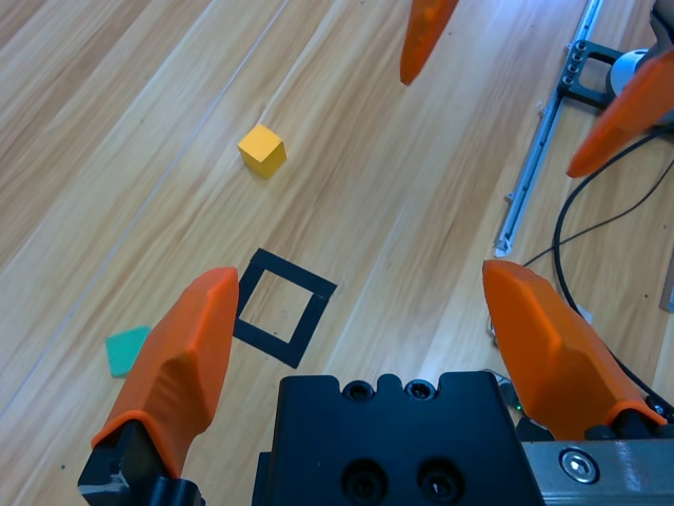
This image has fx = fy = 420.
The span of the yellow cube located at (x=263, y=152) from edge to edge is 5.2 cm.
